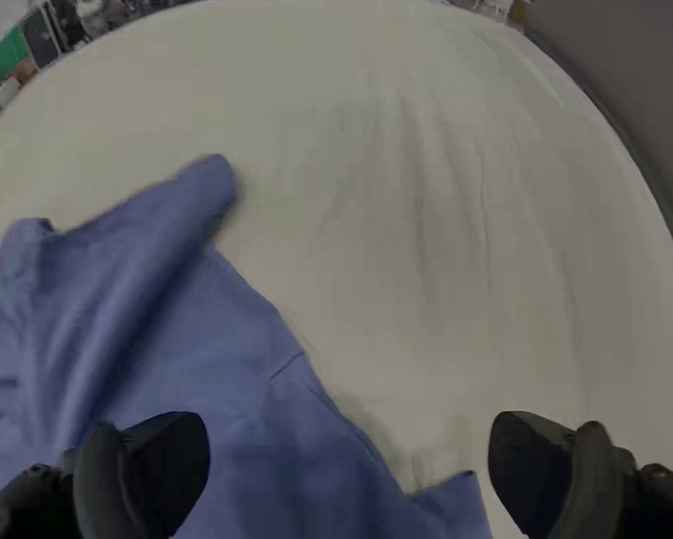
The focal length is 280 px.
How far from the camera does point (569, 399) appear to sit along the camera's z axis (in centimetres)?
12.3

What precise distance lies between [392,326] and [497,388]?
0.231 feet

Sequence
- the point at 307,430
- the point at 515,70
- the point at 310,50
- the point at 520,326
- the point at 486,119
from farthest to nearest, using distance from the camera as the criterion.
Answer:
the point at 515,70 → the point at 310,50 → the point at 486,119 → the point at 520,326 → the point at 307,430

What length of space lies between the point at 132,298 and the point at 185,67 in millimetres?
313

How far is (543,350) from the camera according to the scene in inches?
5.42

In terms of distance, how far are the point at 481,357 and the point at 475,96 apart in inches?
11.14

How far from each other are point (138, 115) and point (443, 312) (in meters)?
0.338

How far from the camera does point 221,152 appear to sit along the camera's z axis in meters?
0.192

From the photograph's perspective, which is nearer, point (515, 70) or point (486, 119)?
point (486, 119)

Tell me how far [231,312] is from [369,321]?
0.074m

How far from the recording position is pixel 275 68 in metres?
0.252

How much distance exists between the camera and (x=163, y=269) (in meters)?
0.148

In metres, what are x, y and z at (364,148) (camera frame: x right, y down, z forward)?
(0.020, -0.091, 0.198)

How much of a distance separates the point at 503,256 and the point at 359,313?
0.106 meters

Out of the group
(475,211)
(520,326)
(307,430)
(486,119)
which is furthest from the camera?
(486,119)

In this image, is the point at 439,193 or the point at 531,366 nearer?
the point at 531,366

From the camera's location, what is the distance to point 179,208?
0.158 metres

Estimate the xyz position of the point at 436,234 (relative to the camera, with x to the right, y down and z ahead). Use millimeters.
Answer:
(62, -22, 167)

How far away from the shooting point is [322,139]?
0.200 m

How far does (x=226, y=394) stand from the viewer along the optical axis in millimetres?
123

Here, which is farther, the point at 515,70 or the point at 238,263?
the point at 515,70

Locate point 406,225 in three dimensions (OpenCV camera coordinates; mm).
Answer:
(44, -28, 169)

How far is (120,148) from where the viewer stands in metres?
0.198
